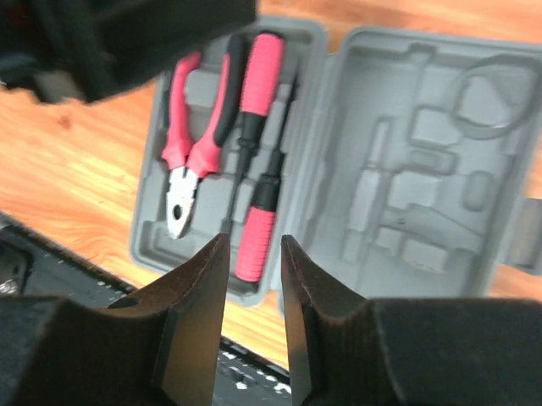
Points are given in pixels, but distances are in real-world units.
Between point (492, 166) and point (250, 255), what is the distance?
164 mm

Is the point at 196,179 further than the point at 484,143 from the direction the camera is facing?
Yes

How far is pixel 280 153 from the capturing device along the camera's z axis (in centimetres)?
23.1

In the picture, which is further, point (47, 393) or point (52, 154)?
point (52, 154)

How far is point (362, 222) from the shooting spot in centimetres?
22.1

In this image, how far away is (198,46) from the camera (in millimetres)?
131

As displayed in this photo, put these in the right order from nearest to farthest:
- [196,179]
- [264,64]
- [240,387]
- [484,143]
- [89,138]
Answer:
[484,143]
[264,64]
[196,179]
[240,387]
[89,138]

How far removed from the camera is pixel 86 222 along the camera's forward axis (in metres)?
0.31

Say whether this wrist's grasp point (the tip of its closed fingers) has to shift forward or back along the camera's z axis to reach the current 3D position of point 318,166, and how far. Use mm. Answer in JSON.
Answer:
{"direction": "forward", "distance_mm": 73}

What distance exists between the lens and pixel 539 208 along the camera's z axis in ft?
0.57

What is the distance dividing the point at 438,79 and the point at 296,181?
0.363ft

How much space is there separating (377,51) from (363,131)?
51 mm

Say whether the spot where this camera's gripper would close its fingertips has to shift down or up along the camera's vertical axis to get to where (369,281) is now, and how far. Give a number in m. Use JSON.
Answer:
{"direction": "down", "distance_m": 0.037}

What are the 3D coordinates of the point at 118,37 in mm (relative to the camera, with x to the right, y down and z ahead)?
(-50, -54, 108)

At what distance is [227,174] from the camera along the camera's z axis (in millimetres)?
247

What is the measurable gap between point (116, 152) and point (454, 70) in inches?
10.67

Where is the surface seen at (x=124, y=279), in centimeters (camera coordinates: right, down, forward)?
(-13.3, 7.2, 30.0)

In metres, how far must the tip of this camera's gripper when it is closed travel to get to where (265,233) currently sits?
0.08

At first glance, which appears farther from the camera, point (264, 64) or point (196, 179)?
point (196, 179)

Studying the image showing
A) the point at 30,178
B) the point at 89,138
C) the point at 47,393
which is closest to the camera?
the point at 47,393

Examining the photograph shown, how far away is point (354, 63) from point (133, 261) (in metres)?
0.23

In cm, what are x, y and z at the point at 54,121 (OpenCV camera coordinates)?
(-20.6, -7.6, 31.4)

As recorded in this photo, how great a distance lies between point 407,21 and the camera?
0.22 meters

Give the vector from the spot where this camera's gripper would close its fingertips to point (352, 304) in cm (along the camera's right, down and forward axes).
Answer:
(2.5, 0.4, -7.5)

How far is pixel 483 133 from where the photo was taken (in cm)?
20.0

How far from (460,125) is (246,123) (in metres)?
0.14

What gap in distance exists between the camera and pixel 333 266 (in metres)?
0.24
